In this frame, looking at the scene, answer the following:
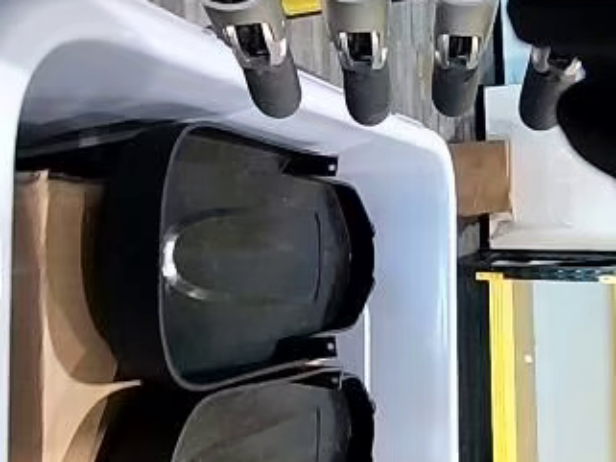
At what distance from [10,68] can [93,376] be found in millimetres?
155

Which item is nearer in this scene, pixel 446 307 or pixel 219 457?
pixel 219 457

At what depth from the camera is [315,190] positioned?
425 millimetres

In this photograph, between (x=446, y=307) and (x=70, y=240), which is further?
(x=446, y=307)

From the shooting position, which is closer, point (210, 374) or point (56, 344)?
point (56, 344)

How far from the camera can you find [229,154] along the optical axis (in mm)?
335

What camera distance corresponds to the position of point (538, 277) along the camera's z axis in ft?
4.256

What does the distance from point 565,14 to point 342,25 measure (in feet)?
0.335

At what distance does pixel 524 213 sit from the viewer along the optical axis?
1.402m

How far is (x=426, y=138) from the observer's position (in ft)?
1.561

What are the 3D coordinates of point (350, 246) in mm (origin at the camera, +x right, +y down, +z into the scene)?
(34, 12, 468)

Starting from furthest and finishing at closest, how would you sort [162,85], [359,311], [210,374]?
[359,311], [210,374], [162,85]

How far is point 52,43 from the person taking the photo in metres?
0.183

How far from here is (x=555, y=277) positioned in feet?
4.195

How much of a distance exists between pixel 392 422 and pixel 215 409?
0.744 ft

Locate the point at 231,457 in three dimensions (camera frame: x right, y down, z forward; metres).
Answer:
(-0.041, 0.126, 0.344)

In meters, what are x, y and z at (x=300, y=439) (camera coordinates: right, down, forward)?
(-0.004, 0.139, 0.402)

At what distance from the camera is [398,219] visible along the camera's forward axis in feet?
1.663

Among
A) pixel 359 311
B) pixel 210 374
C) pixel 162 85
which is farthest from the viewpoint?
pixel 359 311

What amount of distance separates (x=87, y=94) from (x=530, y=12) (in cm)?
21.4

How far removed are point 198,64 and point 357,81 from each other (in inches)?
3.70

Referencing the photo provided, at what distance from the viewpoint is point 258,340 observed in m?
0.363

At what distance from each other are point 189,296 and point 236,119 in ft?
0.307
